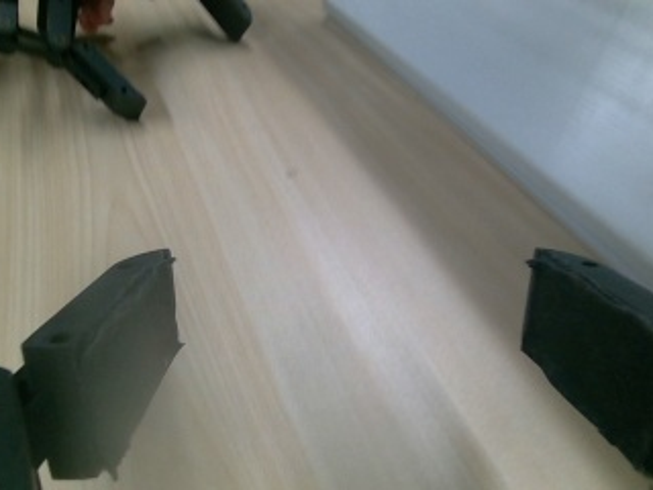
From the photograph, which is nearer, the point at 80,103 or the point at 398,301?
the point at 398,301

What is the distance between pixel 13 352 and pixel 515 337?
181 mm

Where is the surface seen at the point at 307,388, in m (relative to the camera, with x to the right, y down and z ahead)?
(-0.006, 0.047, 0.146)

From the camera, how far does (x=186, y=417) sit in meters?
0.142

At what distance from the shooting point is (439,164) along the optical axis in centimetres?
20.7

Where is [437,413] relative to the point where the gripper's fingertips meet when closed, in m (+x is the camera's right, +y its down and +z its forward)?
(0.029, 0.046, 0.026)

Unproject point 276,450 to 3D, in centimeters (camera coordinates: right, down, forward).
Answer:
(-1.5, 6.3, 13.4)

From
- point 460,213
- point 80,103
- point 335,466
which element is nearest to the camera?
point 335,466

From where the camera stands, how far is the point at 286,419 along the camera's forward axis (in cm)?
14.0

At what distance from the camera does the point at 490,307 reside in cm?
16.1

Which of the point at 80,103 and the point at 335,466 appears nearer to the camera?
the point at 335,466

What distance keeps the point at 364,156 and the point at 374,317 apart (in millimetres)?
87

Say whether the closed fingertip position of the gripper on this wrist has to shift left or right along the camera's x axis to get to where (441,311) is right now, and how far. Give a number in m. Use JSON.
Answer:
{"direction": "right", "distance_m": 0.036}

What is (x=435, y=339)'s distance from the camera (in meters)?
0.154

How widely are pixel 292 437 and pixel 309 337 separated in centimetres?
3.4

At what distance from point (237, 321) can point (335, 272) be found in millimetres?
42

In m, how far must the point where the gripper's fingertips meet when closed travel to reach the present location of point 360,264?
0.064

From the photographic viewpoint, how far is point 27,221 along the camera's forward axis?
20.1 cm

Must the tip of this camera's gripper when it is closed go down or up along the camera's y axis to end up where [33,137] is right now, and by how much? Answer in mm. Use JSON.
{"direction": "up", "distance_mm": 67}

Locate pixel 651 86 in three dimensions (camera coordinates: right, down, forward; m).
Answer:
(0.150, -0.073, 0.208)

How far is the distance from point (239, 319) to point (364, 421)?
5.7 cm

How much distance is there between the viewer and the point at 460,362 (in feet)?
0.487

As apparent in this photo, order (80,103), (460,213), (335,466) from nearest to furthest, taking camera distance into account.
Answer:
(335,466), (460,213), (80,103)

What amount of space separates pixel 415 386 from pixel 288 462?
0.151 ft

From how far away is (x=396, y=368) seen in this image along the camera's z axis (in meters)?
0.148

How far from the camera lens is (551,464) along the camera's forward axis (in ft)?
0.421
